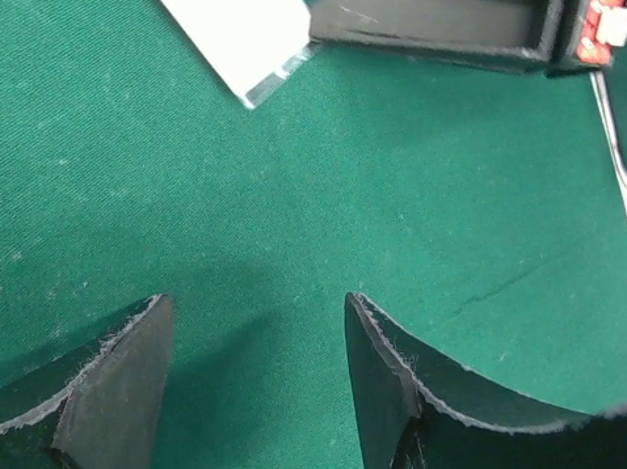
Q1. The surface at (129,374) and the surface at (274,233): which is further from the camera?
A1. The surface at (274,233).

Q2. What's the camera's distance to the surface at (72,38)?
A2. 14.1 cm.

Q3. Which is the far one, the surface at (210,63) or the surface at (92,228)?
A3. The surface at (210,63).

